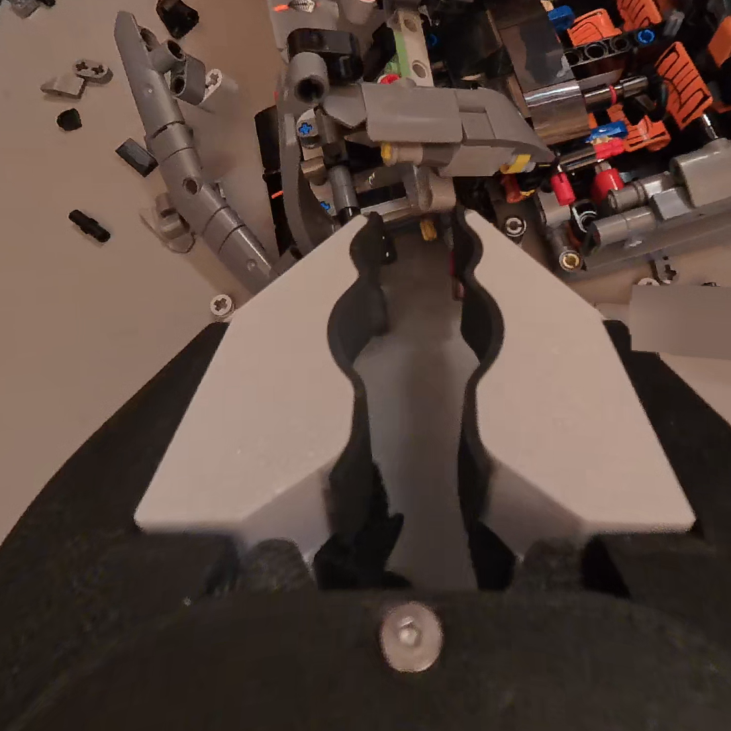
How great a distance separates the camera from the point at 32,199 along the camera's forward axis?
20.8 centimetres

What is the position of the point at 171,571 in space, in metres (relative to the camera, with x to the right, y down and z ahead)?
(-0.020, 0.021, 0.066)

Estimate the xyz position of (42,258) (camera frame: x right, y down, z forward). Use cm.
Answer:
(-11.6, -4.2, 20.4)

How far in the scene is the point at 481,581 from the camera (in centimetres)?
16.7

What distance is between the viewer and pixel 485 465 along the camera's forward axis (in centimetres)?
7.4

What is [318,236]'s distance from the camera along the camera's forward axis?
15.2 cm

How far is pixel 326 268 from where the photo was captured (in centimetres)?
10.7

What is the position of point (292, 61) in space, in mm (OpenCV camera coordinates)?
(-16, -66, 106)

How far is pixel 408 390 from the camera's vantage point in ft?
0.582

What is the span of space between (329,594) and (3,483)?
0.571 feet

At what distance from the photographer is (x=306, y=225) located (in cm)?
14.8

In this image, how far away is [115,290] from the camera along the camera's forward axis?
198 mm

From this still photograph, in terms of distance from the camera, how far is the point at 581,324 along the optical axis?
0.090 meters
